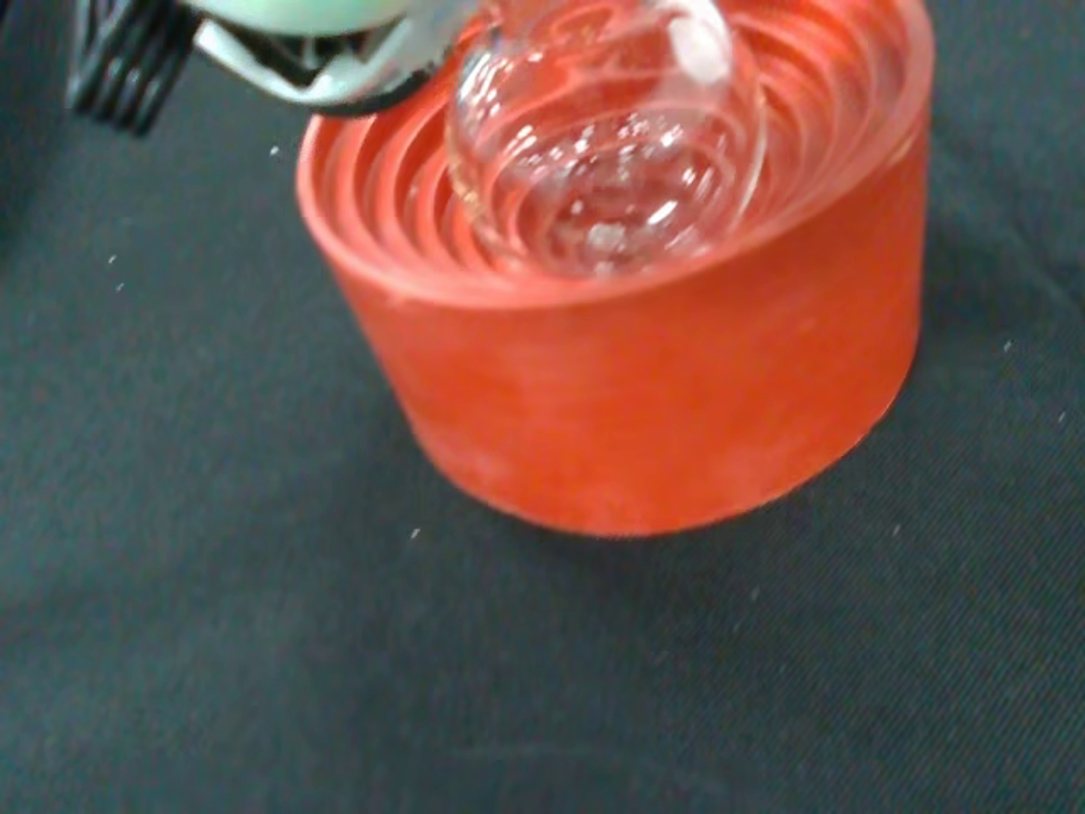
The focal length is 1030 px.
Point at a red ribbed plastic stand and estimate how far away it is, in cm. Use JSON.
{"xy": [668, 399], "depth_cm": 13.9}
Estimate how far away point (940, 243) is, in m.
0.19
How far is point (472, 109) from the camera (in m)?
0.15
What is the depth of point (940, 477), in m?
0.16
